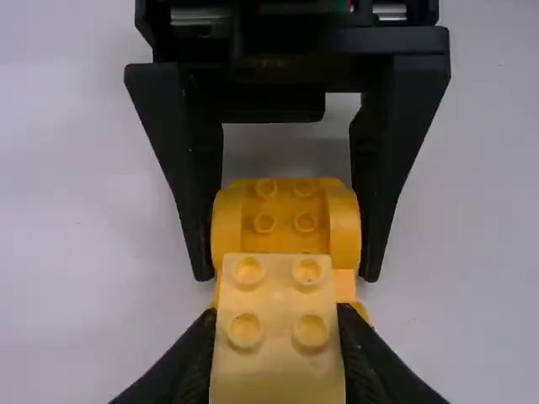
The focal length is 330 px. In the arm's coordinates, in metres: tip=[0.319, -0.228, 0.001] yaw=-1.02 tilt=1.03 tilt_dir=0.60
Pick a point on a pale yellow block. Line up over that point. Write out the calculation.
Pale yellow block: at (277, 323)
Spot straight below the gripper: (278, 324)
Error right in the image ≈ 0.001 m
Error up in the image ≈ -0.003 m
Image right, in the arm's axes = (cos(yaw), sin(yaw)) = (cos(-1.02), sin(-1.02)) = (0.523, -0.852)
Image up, in the arm's axes = (-sin(yaw), cos(yaw)) = (0.852, 0.523)
Move = error right · image right + error up · image up = 0.001 · (0.523, -0.852) + (-0.003) · (0.852, 0.523) = (-0.002, -0.002) m
Goal = tip + move = (0.319, -0.228) + (-0.002, -0.002) = (0.317, -0.230) m
Length of the move = √((-0.002)² + (-0.002)²) = 0.003 m
Lined up before the move (within 0.02 m)? 0.003 < 0.02, so yes
